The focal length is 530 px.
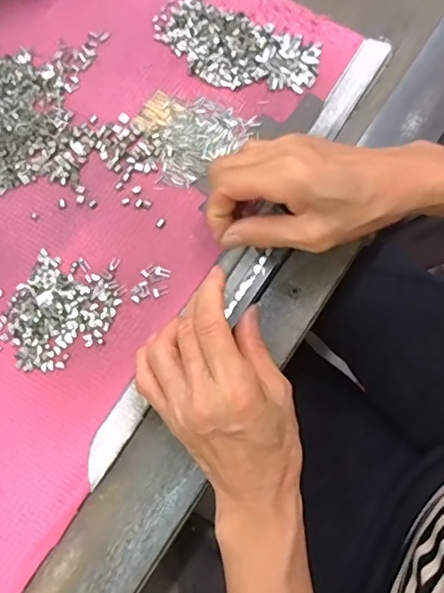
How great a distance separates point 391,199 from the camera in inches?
12.00

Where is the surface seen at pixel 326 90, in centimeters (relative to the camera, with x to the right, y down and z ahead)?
(8.0, -15.8, 39.9)

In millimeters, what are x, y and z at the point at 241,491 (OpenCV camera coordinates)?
(11, 113, 312)

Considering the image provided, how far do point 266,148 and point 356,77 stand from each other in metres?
0.146

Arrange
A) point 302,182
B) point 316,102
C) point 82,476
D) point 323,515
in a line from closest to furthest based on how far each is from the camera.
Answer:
1. point 302,182
2. point 82,476
3. point 316,102
4. point 323,515

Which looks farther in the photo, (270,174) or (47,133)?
(47,133)

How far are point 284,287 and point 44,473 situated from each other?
206mm

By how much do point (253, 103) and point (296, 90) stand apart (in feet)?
0.113

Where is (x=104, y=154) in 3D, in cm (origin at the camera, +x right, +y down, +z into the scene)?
(-8.9, -10.8, 39.6)

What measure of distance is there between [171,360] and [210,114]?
19.6cm

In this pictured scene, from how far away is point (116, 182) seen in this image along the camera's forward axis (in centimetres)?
39.2

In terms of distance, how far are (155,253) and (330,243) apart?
0.422 feet

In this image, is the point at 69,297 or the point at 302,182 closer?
the point at 302,182

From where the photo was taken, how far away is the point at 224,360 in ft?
0.973

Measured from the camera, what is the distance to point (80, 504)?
351mm

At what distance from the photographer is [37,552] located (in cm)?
34.3

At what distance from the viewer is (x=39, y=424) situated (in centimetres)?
35.9

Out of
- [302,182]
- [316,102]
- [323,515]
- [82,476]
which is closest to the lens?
[302,182]

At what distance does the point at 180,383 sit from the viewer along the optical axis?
1.035 feet

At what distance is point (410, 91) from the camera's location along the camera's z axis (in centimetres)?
39.8

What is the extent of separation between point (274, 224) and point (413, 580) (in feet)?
0.939

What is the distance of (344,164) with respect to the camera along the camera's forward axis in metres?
0.299

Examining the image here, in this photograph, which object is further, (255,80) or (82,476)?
(255,80)
